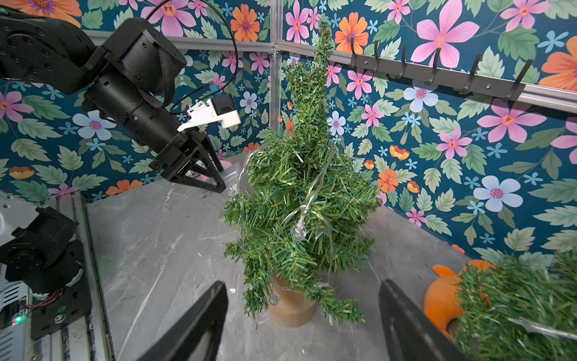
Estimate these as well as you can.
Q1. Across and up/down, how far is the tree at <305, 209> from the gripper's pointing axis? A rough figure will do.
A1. 1 centimeter right, 4 centimeters down

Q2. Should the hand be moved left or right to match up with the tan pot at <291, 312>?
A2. left

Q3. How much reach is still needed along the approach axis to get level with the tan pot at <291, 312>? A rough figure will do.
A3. 16 centimeters

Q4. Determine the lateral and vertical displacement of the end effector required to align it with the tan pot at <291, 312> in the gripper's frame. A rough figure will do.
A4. 1 centimeter left, 28 centimeters down

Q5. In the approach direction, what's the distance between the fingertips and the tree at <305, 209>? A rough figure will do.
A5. 12 centimeters

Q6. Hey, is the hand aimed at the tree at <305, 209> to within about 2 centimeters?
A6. no

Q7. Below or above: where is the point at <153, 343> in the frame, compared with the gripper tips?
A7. below

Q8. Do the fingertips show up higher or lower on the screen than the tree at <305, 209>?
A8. lower

